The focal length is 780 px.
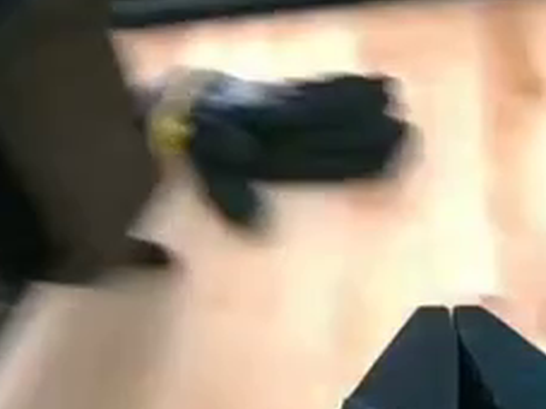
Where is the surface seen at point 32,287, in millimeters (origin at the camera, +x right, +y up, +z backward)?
(-132, -47, -460)

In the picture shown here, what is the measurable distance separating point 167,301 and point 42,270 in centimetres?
9.4

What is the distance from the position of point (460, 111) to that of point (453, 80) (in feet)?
0.132

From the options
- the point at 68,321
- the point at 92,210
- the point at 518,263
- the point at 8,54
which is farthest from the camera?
the point at 68,321

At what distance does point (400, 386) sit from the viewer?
7.8 cm

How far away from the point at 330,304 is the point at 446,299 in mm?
62

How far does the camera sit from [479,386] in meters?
0.079

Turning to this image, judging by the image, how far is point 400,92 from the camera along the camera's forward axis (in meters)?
0.546

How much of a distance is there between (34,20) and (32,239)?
9.9 cm

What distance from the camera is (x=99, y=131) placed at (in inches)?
13.95

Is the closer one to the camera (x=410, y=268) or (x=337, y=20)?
(x=410, y=268)

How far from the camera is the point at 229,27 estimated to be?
67.4cm

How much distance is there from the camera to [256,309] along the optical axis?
0.428m

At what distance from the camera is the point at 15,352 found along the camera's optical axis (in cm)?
44.8

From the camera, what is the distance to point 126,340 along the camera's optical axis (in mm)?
435

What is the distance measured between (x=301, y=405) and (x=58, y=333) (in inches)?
6.02

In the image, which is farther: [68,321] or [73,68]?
[68,321]

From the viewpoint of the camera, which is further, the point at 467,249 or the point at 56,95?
the point at 467,249

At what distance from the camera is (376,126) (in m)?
0.477

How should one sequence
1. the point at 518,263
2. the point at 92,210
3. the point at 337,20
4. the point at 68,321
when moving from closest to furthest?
the point at 92,210, the point at 518,263, the point at 68,321, the point at 337,20

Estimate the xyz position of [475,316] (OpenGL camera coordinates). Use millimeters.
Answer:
(26, -14, -98)

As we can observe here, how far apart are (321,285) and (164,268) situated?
98 mm

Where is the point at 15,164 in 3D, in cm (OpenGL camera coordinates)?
(-9.9, 1.6, -32.4)
